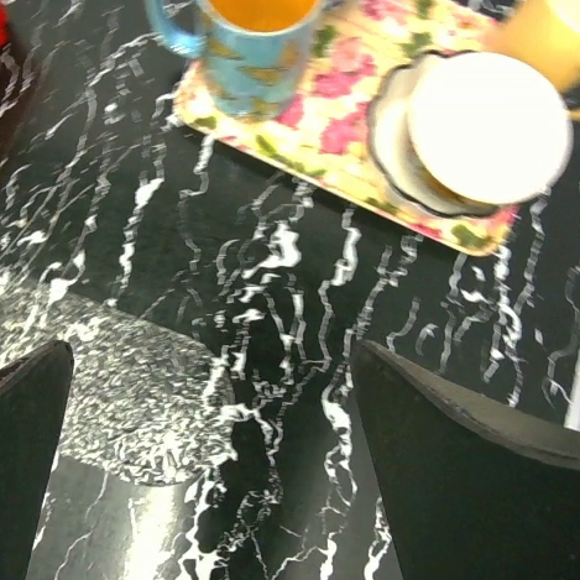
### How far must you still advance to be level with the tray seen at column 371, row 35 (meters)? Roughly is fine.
0.38 m

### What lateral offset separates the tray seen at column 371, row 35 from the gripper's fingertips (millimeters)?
right: 142 mm

